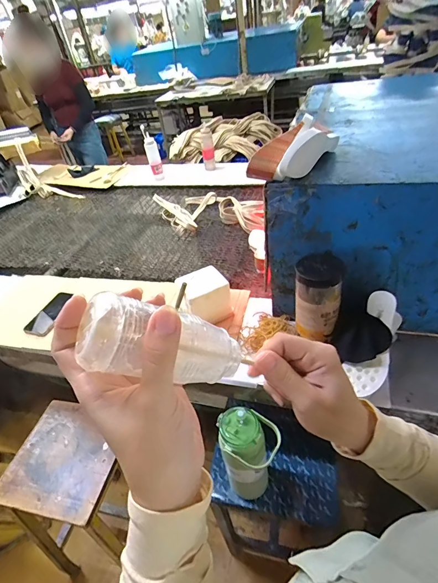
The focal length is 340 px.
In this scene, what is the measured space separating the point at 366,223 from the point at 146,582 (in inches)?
24.60

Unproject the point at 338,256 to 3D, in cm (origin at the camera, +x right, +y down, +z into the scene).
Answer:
(24.7, -7.3, 70.0)

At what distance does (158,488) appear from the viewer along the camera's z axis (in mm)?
190

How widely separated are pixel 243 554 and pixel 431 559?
114.3cm

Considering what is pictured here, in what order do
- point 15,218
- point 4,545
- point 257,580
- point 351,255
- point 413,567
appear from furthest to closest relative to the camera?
point 15,218
point 4,545
point 257,580
point 351,255
point 413,567

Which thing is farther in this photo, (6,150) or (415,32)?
(6,150)

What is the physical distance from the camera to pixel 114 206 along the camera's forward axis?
156.6 centimetres

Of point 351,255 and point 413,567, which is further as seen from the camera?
point 351,255

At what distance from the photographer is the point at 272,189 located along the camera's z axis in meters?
0.643

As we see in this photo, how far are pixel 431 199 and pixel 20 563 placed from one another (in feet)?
5.457

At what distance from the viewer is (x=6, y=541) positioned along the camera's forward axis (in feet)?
4.026

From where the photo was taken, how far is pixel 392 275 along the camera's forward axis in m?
0.694

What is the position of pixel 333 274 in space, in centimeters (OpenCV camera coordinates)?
(22.1, -3.3, 65.1)

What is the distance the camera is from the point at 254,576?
1109 mm

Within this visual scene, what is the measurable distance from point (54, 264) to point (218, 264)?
607 millimetres

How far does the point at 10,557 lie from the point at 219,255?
4.297 feet

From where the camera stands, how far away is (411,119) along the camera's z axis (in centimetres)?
84.4

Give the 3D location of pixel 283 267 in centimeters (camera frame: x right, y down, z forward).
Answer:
(14.4, -5.3, 74.9)

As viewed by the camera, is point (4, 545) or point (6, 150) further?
point (6, 150)

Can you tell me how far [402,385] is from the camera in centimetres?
66.4

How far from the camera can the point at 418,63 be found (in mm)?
1509

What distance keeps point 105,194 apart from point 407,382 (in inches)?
61.10

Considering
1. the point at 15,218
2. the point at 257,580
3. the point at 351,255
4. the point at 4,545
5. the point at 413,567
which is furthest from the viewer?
the point at 15,218
